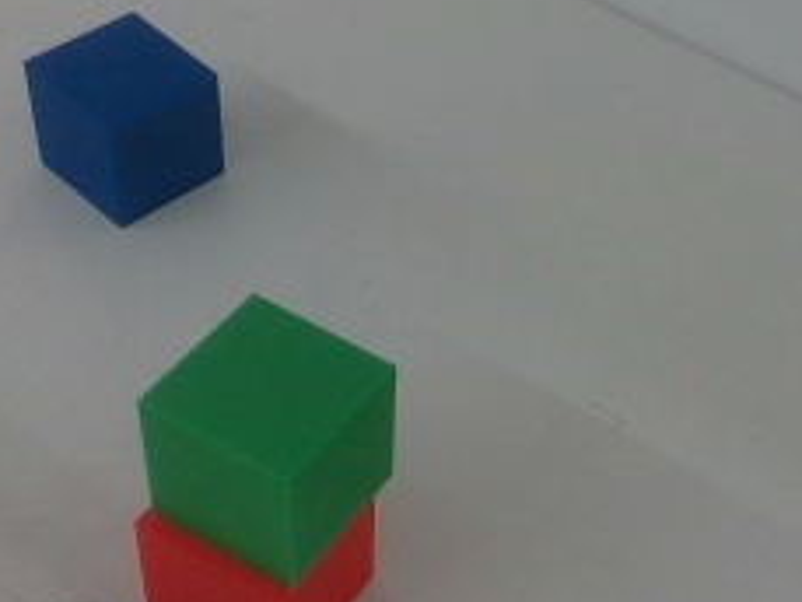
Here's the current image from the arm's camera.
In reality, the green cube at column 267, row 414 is 0.070 m wide.
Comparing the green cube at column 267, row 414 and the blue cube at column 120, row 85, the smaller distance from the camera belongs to the green cube.
